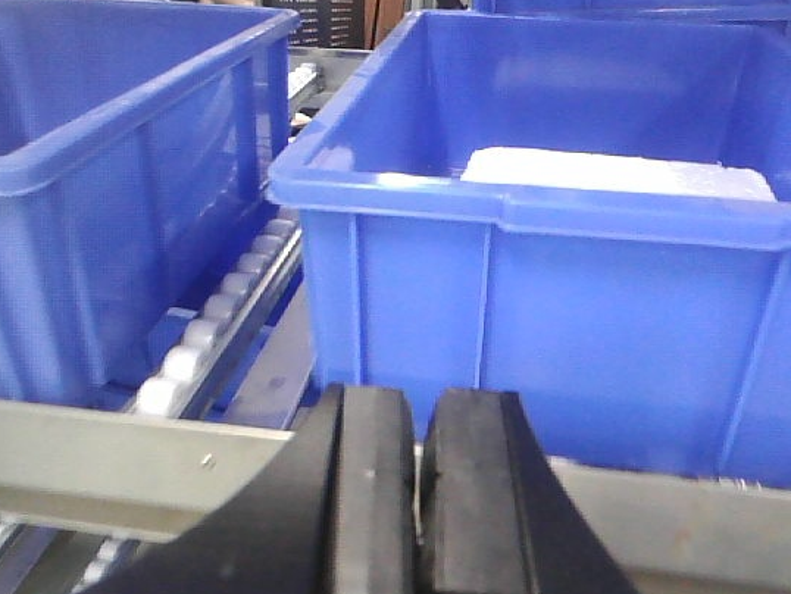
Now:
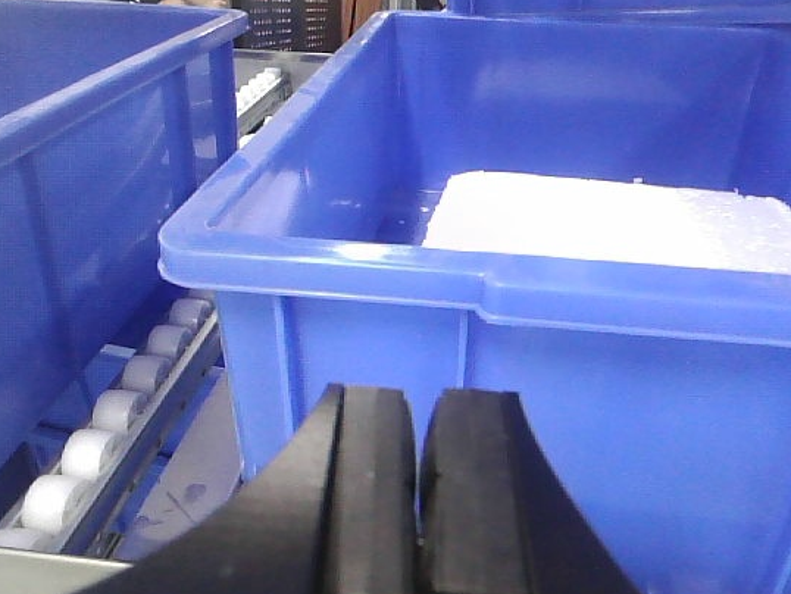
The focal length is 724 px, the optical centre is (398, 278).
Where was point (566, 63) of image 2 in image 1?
[576, 55]
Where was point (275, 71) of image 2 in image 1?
[311, 66]
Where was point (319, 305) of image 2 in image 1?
[382, 222]
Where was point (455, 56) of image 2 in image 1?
[478, 49]
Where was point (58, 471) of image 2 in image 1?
[161, 375]
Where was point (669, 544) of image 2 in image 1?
[642, 416]
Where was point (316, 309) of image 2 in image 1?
[379, 226]
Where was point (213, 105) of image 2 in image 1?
[270, 91]
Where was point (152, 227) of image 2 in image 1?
[222, 191]
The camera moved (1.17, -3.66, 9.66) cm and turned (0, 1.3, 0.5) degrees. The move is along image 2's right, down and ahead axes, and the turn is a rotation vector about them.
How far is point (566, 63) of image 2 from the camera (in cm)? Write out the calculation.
Same point in image 1: (576, 55)
Lens distortion: small
Corrected for the turn = (576, 55) rotated by (0, -1.3, -0.5) degrees = (557, 55)
Disparity in x = 557 − 566 = -9 px, too small to triangulate
Depth by eye ≈ 64.5 cm
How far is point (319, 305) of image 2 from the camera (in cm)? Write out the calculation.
Same point in image 1: (382, 222)
Lens distortion: small
Corrected for the turn = (382, 222) rotated by (0, -1.3, -0.5) degrees = (365, 222)
Disparity in y = 222 − 305 = -83 px
Pixels from centre = 222 − 278 = -56 px
Depth = (focal length × move down − pixels from centre × move ahead) / disparity = (724 × (-3.66) − (-56) × 9.66) / (-83) = (-2649.84 − (-540.96)) / (-83) = -2108.88 / (-83) = 25.4 cm
